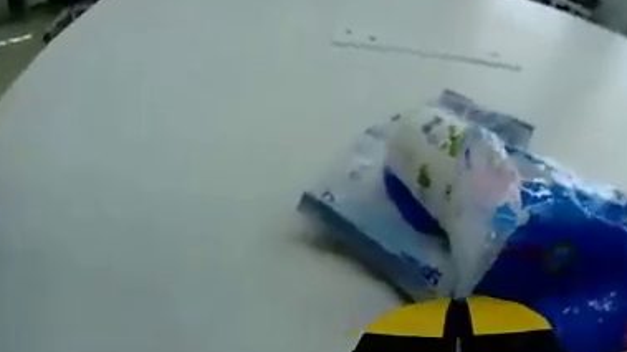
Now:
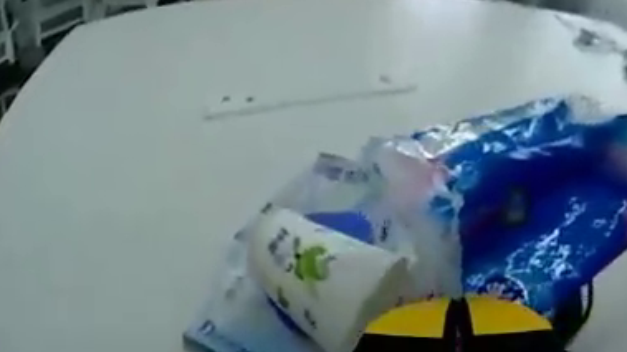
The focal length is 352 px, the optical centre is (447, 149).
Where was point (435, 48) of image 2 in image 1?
[535, 43]
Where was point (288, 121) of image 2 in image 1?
[409, 64]
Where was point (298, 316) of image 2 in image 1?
[436, 194]
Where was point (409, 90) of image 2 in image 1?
[514, 68]
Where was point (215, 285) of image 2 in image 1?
[337, 167]
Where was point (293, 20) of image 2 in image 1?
out of view
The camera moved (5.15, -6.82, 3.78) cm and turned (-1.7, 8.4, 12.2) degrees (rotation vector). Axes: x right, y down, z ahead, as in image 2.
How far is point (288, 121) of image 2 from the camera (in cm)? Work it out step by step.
Match in image 1: (409, 64)
Lens distortion: too large to triangulate
Depth by eye: about 37.6 cm
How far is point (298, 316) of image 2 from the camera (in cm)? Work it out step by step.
Match in image 1: (436, 194)
Lens distortion: too large to triangulate
Depth by eye: about 16.7 cm
